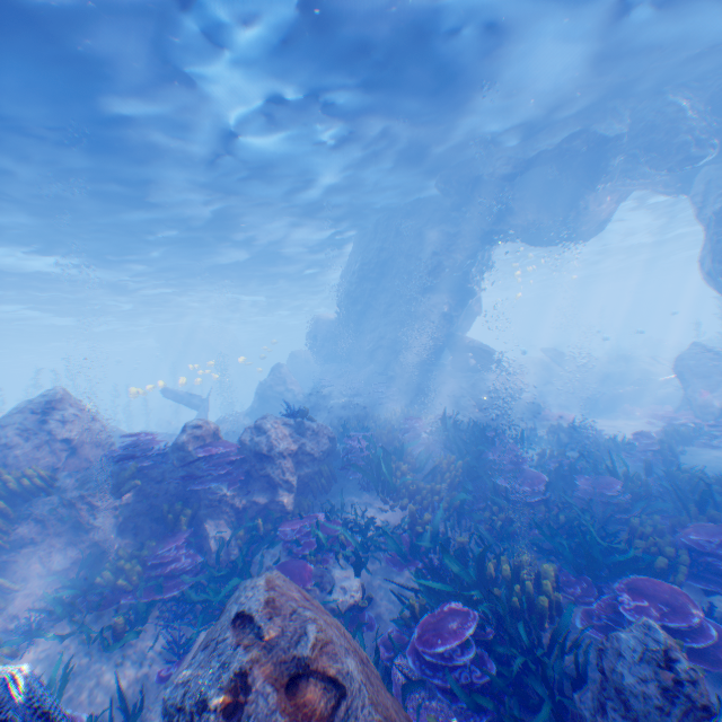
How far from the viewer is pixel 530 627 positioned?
18.4 ft

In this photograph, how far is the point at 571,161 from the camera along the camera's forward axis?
14.5 meters

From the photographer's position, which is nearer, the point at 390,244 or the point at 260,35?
the point at 260,35

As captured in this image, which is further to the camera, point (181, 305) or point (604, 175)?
point (181, 305)

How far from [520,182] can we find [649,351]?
114ft

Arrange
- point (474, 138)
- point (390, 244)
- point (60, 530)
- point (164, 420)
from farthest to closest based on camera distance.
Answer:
point (164, 420)
point (390, 244)
point (474, 138)
point (60, 530)

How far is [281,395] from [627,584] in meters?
18.6

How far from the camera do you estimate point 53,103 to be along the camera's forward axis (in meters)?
10.1

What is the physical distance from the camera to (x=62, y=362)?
2980 inches

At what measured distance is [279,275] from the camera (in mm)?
30484

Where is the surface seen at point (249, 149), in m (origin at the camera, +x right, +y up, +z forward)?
(-4.08, 7.77, 13.27)

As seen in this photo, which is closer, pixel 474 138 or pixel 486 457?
pixel 486 457

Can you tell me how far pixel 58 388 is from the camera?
9406 millimetres

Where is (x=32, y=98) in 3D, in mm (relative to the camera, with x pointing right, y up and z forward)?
(-9024, 7198, 9906)

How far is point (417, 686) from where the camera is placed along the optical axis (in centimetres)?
486

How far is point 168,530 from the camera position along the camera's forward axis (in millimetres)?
7520

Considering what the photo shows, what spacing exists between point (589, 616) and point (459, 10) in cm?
1309

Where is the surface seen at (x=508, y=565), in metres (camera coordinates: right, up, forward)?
(2.49, -3.47, 6.11)

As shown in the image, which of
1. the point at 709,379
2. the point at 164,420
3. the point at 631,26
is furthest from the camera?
the point at 164,420

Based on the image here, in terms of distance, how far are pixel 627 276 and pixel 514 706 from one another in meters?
66.0

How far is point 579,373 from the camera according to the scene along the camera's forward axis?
2712cm

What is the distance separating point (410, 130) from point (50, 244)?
19.2 m

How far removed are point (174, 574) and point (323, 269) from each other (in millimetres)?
25986
